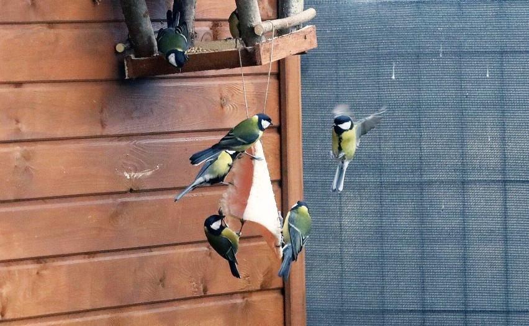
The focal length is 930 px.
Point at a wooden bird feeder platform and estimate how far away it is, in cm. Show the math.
Position in the image: (225, 55)
Edges: (125, 70), (316, 42)
Size in the image = sqrt((316 - 125)**2 + (70 - 42)**2) = 193 px
Physical size ~ 32.8 cm
Distance from the camera = focal length * physical size / size in the image = 930 * 32.8 / 193 = 158.1 cm
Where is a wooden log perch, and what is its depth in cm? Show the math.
Position in the image: (285, 22)
Edges: (254, 31), (315, 13)
Size in the image = sqrt((315 - 254)**2 + (31 - 13)**2) = 64 px
Physical size ~ 10.7 cm
Distance from the camera = focal length * physical size / size in the image = 930 * 10.7 / 64 = 155.5 cm
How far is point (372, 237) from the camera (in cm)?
186.7
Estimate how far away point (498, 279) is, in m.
1.872
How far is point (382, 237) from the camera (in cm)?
186.6
